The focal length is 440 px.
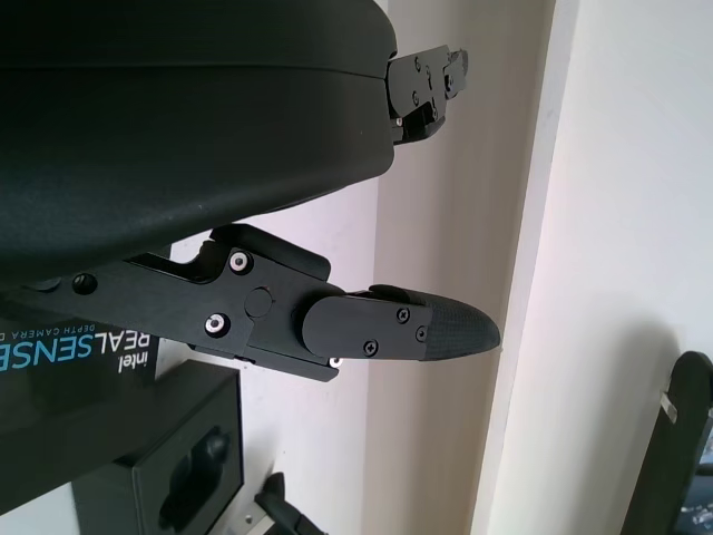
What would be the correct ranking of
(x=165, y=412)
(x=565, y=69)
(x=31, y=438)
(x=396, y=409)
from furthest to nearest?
(x=396, y=409) → (x=565, y=69) → (x=165, y=412) → (x=31, y=438)

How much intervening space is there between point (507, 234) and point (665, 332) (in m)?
0.288

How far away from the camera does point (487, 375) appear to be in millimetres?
716

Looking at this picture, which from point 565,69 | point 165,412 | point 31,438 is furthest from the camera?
point 565,69

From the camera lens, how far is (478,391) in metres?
0.730

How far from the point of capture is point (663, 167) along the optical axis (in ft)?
1.895

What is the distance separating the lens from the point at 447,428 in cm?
77.2

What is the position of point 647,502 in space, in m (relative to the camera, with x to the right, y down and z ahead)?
(0.512, 0.417, 0.759)

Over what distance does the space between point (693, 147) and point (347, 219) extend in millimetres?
468

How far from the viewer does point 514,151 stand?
61.2 centimetres

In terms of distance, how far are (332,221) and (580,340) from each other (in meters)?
0.462

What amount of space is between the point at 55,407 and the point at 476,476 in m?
0.780

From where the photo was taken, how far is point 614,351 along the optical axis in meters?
0.680

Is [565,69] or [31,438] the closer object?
[31,438]

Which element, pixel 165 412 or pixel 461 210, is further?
pixel 461 210

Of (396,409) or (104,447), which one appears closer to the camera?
(104,447)

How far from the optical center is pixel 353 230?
533 millimetres

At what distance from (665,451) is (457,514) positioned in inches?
14.95

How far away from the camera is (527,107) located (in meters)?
0.589

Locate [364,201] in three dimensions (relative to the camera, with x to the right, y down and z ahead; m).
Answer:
(0.012, -0.080, 0.559)

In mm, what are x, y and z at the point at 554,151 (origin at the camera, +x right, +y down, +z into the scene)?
(264, -150, 577)

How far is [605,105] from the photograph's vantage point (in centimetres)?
55.5

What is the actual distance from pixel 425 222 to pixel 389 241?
6.2 cm
